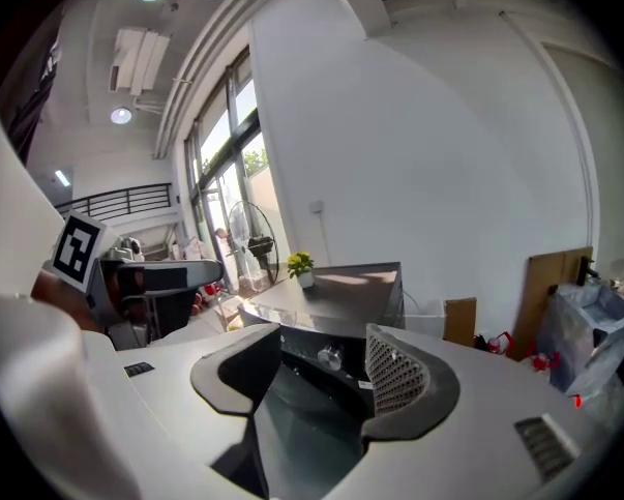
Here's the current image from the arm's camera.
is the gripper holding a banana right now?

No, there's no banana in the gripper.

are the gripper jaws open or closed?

open

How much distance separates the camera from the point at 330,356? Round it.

32 centimeters

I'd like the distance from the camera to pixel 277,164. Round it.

126 centimeters

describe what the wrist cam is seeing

A fisheye view past two dark gripper jaws into a bright white-walled room with tall windows, a large fan, a dark table with a yellow-flowered potted plant, and boxes and bags along the right side.

